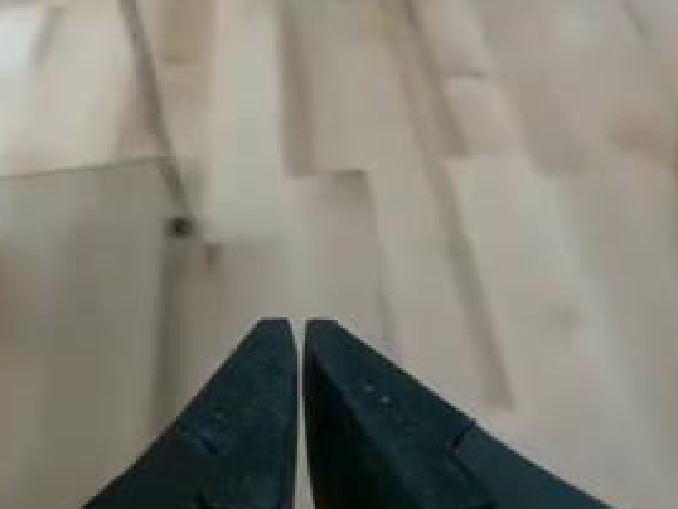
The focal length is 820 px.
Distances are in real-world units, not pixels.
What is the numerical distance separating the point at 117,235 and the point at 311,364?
0.289m

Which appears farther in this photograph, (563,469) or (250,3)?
(250,3)

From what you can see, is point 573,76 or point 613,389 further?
point 573,76

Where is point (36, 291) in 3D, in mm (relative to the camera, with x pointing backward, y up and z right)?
(-343, -16, -132)

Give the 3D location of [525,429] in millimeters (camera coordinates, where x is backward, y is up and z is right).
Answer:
(-340, -69, 72)

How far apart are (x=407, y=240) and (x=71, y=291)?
166 millimetres

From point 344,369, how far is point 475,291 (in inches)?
12.08

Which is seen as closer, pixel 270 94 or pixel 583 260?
pixel 583 260

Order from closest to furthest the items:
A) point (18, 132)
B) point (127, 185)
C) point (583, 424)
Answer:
point (583, 424) < point (127, 185) < point (18, 132)

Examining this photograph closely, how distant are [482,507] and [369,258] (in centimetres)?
34.5

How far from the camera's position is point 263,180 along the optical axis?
0.451 meters

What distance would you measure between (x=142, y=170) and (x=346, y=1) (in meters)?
0.249

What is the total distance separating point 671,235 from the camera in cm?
40.7

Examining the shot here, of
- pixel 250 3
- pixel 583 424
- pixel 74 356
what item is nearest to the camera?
pixel 74 356

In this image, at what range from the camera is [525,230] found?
0.415 m

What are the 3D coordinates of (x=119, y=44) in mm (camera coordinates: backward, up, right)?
(-561, 150, -157)

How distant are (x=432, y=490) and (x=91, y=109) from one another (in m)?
0.485

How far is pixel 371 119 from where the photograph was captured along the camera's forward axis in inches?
18.99

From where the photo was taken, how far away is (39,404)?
11.91 inches

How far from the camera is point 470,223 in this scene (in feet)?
1.381

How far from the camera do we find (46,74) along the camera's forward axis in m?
0.541

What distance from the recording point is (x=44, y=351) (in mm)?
320

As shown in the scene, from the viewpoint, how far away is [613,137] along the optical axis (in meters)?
0.459
